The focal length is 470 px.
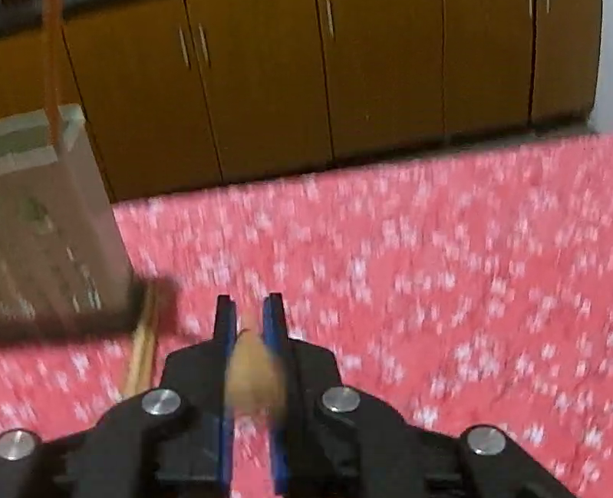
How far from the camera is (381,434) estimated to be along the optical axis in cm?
7.4

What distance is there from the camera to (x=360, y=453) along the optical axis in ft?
0.232

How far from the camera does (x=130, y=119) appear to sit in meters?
1.334

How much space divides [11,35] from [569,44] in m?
1.929

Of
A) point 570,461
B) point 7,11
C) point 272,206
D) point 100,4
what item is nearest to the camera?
point 570,461

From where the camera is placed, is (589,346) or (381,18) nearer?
(589,346)

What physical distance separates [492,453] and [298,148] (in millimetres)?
1496

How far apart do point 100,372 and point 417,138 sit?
1482mm

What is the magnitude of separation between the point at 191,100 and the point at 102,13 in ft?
1.251

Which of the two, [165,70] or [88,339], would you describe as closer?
[88,339]

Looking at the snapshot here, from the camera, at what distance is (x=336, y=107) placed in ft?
4.772

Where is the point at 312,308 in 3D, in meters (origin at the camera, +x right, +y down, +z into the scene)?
(0.004, 0.039, 0.314)

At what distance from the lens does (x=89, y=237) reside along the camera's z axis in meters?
0.254

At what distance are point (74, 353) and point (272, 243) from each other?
17.2 centimetres

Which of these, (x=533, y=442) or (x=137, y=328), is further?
(x=137, y=328)

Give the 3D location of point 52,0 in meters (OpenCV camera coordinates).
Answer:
(-0.104, -0.102, 0.154)

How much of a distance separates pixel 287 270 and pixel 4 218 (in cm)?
19.8

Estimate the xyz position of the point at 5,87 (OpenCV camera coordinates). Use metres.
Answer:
(-0.915, -0.481, 1.166)

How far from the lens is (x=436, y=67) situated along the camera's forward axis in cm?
143.5

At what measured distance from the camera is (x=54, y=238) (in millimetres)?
248

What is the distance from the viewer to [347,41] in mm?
1328

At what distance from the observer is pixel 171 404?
7.7 centimetres

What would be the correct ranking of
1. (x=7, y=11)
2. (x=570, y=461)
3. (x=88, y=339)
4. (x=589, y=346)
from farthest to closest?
(x=7, y=11), (x=88, y=339), (x=589, y=346), (x=570, y=461)
